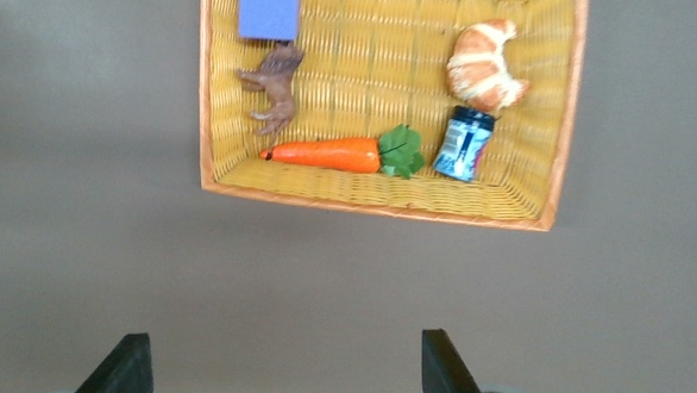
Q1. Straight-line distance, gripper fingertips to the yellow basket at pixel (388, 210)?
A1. around 359mm

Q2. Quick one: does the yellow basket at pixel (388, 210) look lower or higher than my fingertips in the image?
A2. higher

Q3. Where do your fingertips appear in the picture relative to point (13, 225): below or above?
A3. below

